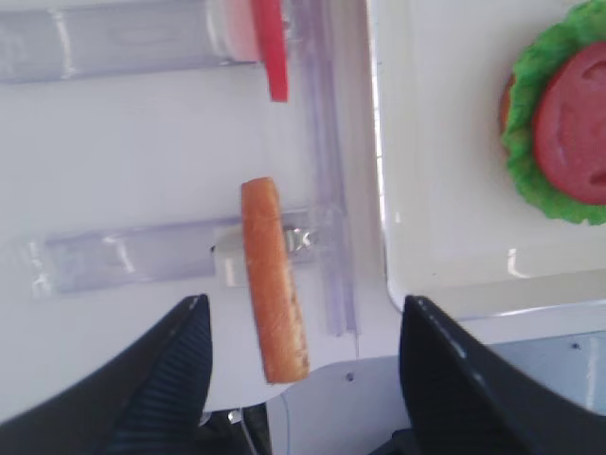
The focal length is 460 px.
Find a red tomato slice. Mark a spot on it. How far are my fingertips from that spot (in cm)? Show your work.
Where the fingertips would meet: at (308, 314), depth ≈ 12.1 cm
Red tomato slice: at (571, 113), depth ≈ 23.5 cm
Ahead = object depth - fingertip depth = 23.5 - 12.1 = 11.4 cm
Right of the fingertips ≈ 13.3 cm
Down from the fingertips ≈ -7.5 cm
Straight-line distance = √(ahead² + right² + down²) = √(11.4² + 13.3² + (-7.5)²) = 19.1 cm
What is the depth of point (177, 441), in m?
0.093
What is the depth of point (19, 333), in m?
0.269
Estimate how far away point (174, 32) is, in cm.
23.5
